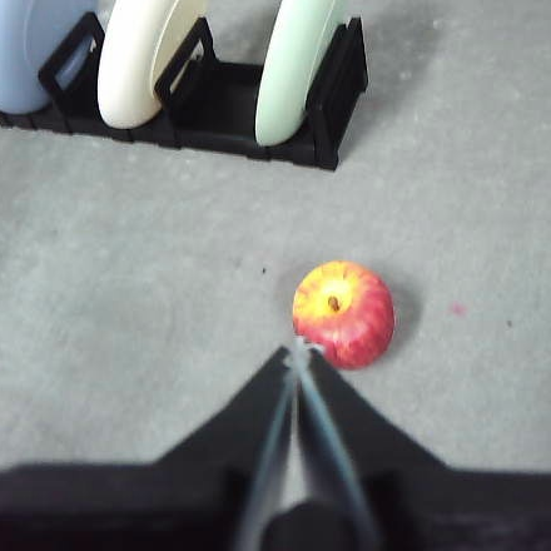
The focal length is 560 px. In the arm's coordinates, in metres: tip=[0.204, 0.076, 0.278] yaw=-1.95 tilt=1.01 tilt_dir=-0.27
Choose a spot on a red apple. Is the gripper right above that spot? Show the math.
Red apple: pixel (343, 313)
Going straight down, the gripper lands at: (371, 547)
Gap right in the picture: about -0.006 m
Gap up in the picture: about 0.128 m
Picture right, in the arm's axes = (cos(yaw), sin(yaw)) = (cos(-1.95), sin(-1.95)) = (-0.370, -0.929)
Picture up, in the arm's axes = (-sin(yaw), cos(yaw)) = (0.929, -0.370)
Move = gap right * picture right + gap up * picture up = -0.006 * (-0.370, -0.929) + 0.128 * (0.929, -0.370) = (0.121, -0.042) m
Goal = tip + move = (0.204, 0.076) + (0.121, -0.042) = (0.325, 0.034) m
Length of the move = sqrt(0.121^2 + (-0.042)^2) = 0.128 m
Lined up (within 0.02 m)? 0.128 >= 0.02, so no
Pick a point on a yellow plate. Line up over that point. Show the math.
Yellow plate: pixel (153, 35)
Going straight down, the gripper lands at: (371, 547)
Gap right in the picture: about -0.140 m
Gap up in the picture: about 0.343 m
Picture right, in the arm's axes = (cos(yaw), sin(yaw)) = (cos(-1.95), sin(-1.95)) = (-0.370, -0.929)
Picture up, in the arm's axes = (-sin(yaw), cos(yaw)) = (0.929, -0.370)
Move = gap right * picture right + gap up * picture up = -0.140 * (-0.370, -0.929) + 0.343 * (0.929, -0.370) = (0.370, 0.003) m
Goal = tip + move = (0.204, 0.076) + (0.370, 0.003) = (0.574, 0.079) m
Length of the move = sqrt(0.370^2 + 0.003^2) = 0.370 m
Lined up before moving (within 0.02 m)? 0.370 >= 0.02, so no
